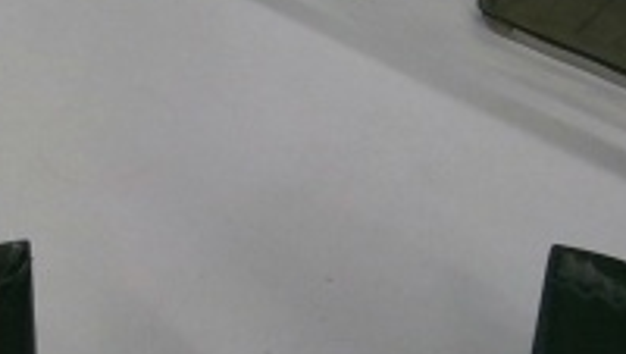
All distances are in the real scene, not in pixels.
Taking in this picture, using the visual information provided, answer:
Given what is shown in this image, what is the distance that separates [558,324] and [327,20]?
0.14 metres

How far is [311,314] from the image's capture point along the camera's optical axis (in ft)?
0.47

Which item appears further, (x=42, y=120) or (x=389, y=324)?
(x=42, y=120)

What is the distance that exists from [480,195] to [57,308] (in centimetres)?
10.1

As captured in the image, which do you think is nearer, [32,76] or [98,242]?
[98,242]

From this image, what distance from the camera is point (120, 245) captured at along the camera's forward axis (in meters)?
0.16

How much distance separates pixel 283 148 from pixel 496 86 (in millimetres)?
60

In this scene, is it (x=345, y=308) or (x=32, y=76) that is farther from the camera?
(x=32, y=76)

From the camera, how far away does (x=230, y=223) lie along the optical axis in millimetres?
161

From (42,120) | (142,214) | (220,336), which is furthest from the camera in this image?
(42,120)

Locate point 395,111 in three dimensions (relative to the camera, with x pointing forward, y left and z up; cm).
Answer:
(18.7, -2.1, 1.7)

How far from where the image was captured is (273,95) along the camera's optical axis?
19.2 centimetres

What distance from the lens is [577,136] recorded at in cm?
17.9

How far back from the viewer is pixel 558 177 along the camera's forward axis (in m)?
0.17

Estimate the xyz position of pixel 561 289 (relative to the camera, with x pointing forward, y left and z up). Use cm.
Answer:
(9.3, -3.2, -1.5)

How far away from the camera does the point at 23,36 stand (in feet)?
0.71

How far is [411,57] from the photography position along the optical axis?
0.20m

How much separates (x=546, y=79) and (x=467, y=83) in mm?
20

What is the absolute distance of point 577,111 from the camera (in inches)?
7.30

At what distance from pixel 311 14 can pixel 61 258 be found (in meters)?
0.11

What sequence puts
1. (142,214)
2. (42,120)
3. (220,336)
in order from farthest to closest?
(42,120)
(142,214)
(220,336)

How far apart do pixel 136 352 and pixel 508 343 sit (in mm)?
76

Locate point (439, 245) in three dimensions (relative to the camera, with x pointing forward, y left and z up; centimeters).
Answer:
(15.6, -2.7, -1.6)
